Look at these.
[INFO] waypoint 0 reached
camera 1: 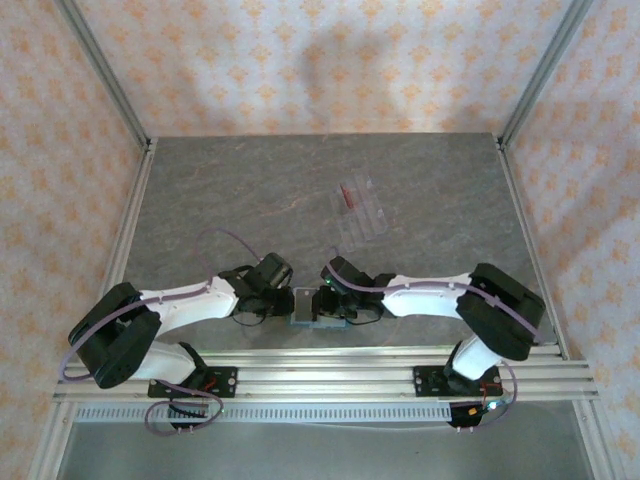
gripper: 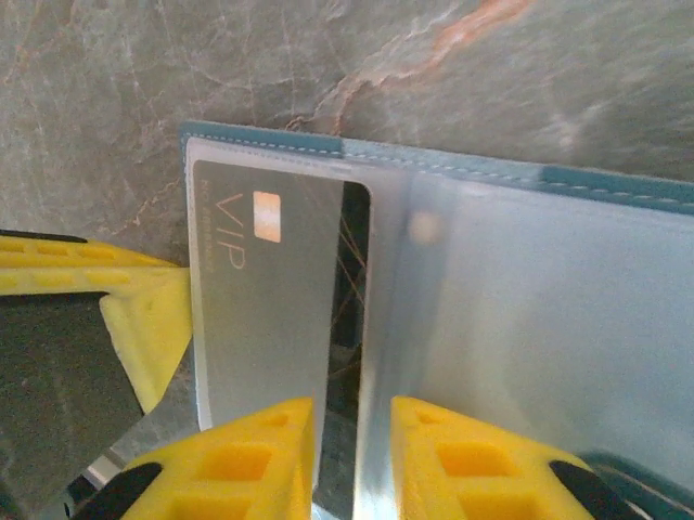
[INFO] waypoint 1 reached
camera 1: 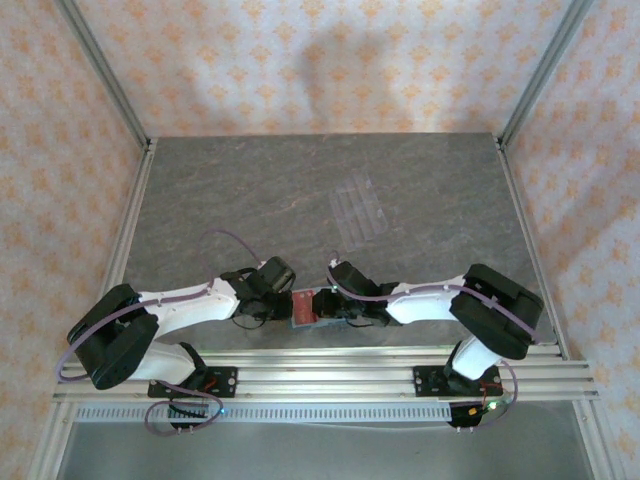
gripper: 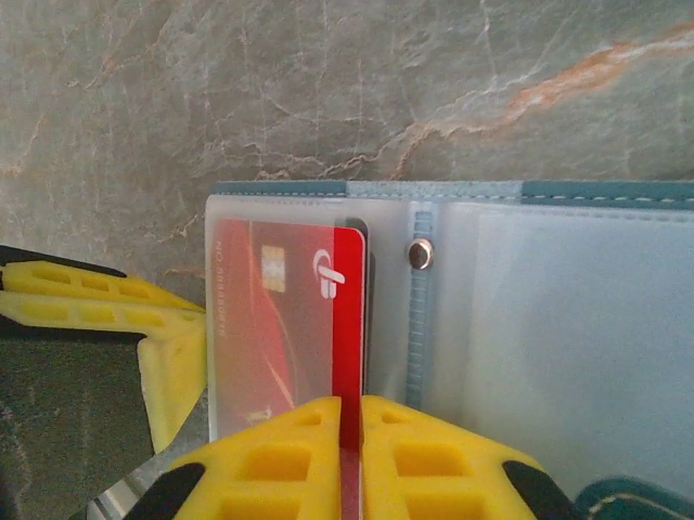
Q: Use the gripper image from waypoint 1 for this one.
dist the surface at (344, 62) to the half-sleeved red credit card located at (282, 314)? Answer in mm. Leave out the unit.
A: 66
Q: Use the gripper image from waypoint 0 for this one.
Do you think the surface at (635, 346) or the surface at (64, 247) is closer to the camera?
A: surface at (635, 346)
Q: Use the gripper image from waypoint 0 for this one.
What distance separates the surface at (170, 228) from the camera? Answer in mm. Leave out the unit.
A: 145
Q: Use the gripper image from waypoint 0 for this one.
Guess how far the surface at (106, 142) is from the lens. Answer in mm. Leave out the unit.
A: 157
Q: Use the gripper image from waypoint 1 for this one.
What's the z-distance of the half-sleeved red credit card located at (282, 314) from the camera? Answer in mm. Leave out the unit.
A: 103
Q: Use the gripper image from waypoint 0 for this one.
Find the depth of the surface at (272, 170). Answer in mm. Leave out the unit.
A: 93
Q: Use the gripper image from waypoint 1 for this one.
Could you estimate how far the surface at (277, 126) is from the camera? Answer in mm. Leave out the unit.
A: 125
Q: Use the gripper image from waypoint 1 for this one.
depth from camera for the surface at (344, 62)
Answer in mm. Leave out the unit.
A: 108
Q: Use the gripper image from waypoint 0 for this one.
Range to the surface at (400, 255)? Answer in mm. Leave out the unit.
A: 86
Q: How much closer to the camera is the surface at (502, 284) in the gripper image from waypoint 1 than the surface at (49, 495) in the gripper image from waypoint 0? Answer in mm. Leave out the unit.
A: 22
